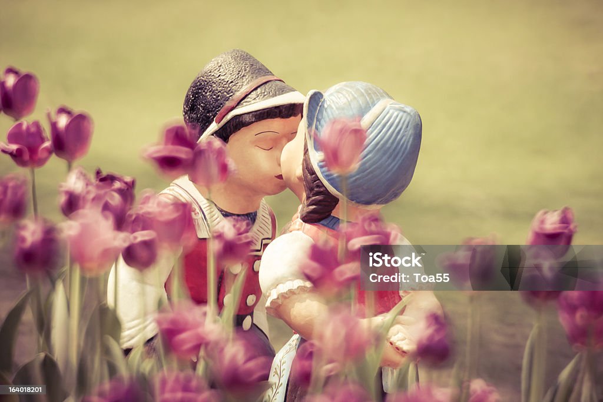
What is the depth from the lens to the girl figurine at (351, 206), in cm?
653.2
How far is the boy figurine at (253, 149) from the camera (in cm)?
667.1
